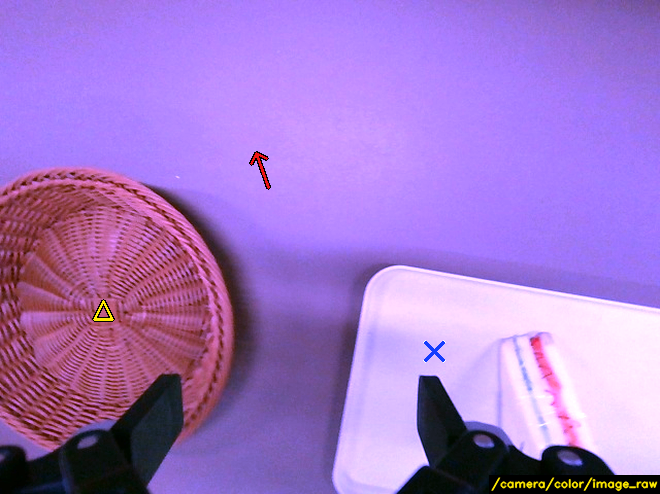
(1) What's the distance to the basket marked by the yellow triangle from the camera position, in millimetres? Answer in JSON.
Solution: {"result_mm": 421}
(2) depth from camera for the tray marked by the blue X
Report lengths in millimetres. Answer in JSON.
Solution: {"result_mm": 408}
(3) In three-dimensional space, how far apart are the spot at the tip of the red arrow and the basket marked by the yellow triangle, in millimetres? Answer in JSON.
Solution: {"result_mm": 232}
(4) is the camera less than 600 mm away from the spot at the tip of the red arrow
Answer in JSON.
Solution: {"result": true}
